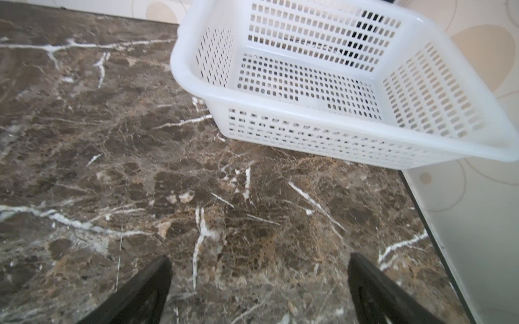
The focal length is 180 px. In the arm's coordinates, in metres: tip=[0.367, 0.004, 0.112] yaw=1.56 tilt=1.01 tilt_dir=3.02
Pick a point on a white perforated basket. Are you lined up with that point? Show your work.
White perforated basket: at (281, 105)
Where the gripper would land, going straight down: (240, 269)
Error right in the picture ~ 0.015 m
Error up in the picture ~ 0.105 m
Picture right, in the arm's axes = (cos(yaw), sin(yaw)) = (cos(1.56), sin(1.56)) = (0.011, 1.000)
Picture up, in the arm's axes = (-sin(yaw), cos(yaw)) = (-1.000, 0.011)
Move = error right * picture right + error up * picture up = 0.015 * (0.011, 1.000) + 0.105 * (-1.000, 0.011) = (-0.105, 0.016) m
Goal = tip + move = (0.367, 0.004) + (-0.105, 0.016) = (0.262, 0.020) m
Length of the move = sqrt((-0.105)**2 + 0.016**2) = 0.106 m
Lined up (within 0.02 m)? 0.106 >= 0.02, so no
